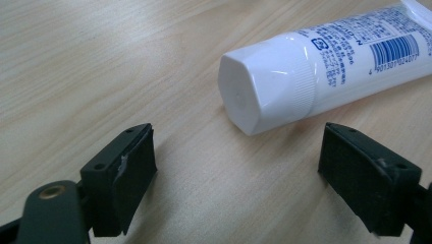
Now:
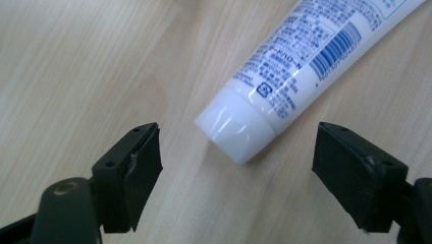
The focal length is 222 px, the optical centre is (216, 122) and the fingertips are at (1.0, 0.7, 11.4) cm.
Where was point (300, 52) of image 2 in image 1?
[362, 34]
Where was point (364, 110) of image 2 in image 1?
[401, 138]
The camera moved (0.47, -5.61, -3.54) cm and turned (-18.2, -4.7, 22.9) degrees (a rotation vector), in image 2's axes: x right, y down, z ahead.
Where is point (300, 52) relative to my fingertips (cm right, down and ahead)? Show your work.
In image 1: (362, 34)
Lens distortion: small
With the camera's turn undone = (362, 34) rotated by (18.2, 4.7, -22.9) degrees = (355, -150)
Disparity in y = -150 - 52 = -202 px
Pixels from centre = -150 - 122 = -272 px
Depth = (focal length * move down - pixels from centre * move ahead) / disparity = (222 * (-5.61) - (-272) * (-3.54)) / (-202) = (-1245.42 - 962.88) / (-202) = -2208.3 / (-202) = 10.9 cm
Right of the camera = (x - centre x) * depth / focal length = (300 - 216) * 10.9 / 222 = 4.1 cm
Down from the camera = (y - centre y) * depth / focal length = (52 - 122) * 10.9 / 222 = -3.4 cm
From the fingertips = (right, down, depth) - fingertips = (4.1, -3.4, 10.9) - (1.0, 0.7, 11.4) = (3.1, -4.1, -0.5) cm
Would closing now pinch that exact spot? no
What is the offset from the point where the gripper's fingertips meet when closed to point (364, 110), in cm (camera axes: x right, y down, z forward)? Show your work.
In image 1: (401, 138)
Lens distortion: small
With the camera's turn undone = (401, 138) rotated by (18.2, 4.7, -22.9) degrees = (427, -25)
Disparity in y = -25 - 110 = -135 px
Pixels from centre = -25 - 122 = -147 px
Depth = (focal length * move down - pixels from centre * move ahead) / disparity = (222 * (-5.61) - (-147) * (-3.54)) / (-135) = (-1245.42 - 520.38) / (-135) = -1765.8 / (-135) = 13.1 cm
Right of the camera = (x - centre x) * depth / focal length = (364 - 216) * 13.1 / 222 = 8.7 cm
Down from the camera = (y - centre y) * depth / focal length = (110 - 122) * 13.1 / 222 = -0.7 cm
From the fingertips = (right, down, depth) - fingertips = (8.7, -0.7, 13.1) - (1.0, 0.7, 11.4) = (7.7, -1.4, 1.7) cm
Would closing now pinch that exact spot? no
